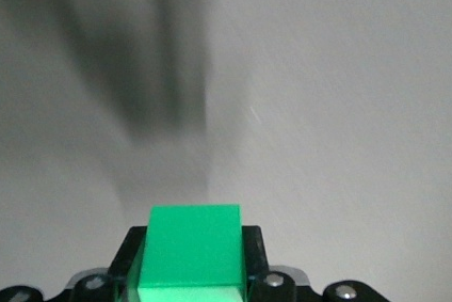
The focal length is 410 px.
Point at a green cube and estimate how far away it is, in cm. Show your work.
Pixel: (190, 269)
Edge pixels: (140, 272), (245, 272)
Size in pixels = 245 - 140 = 105 px
Physical size ~ 3.4 cm
Distance = focal length * physical size / size in pixels = 410 * 3.4 / 105 = 13.3 cm
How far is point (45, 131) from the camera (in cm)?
17.8
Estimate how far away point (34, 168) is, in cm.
19.0
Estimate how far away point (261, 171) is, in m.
0.209
